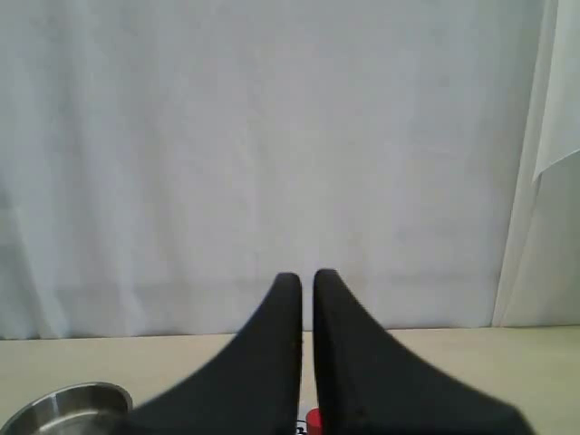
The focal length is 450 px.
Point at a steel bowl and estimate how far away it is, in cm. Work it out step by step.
Pixel: (83, 408)
Opposite edges: (23, 408), (130, 408)
Apparent span = 130 - 23 = 107 px
True span: about 16.2 cm
Distance = focal length * true span / apparent span = 450 * 16.2 / 107 = 68.1 cm
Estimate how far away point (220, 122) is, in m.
0.775
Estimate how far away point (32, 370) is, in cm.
82.7
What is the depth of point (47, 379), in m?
0.797
